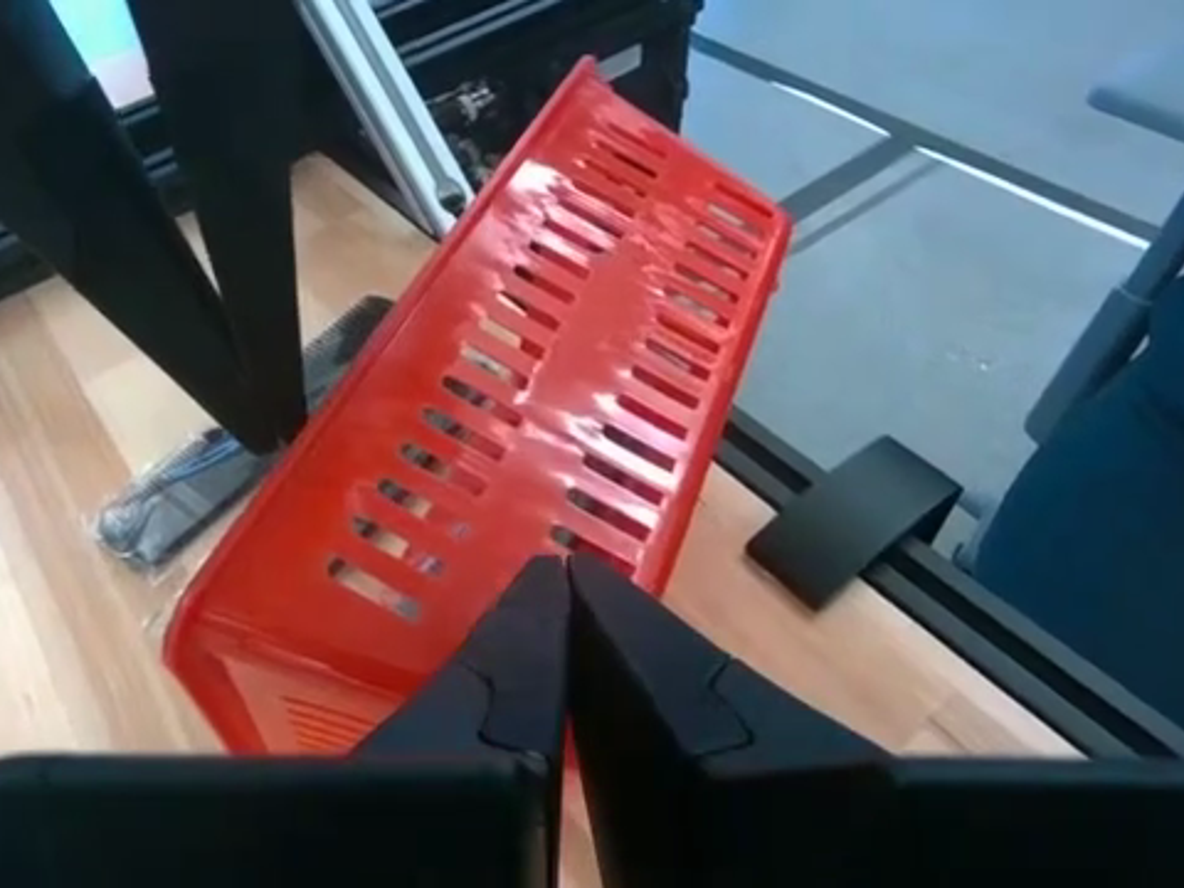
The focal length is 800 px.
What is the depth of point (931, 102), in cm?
186.0
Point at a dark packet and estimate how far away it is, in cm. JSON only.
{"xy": [201, 494], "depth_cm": 24.8}
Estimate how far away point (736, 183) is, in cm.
16.5
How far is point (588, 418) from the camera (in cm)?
12.9
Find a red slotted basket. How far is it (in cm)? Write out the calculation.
Position in the image: (521, 423)
Edges: (353, 363), (659, 593)
Size in the image = sqrt((659 - 353)**2 + (593 - 363)**2) = 383 px
Real size ~ 5.8 cm
Distance = focal length * real size / size in the image = 800 * 5.8 / 383 = 12.1 cm
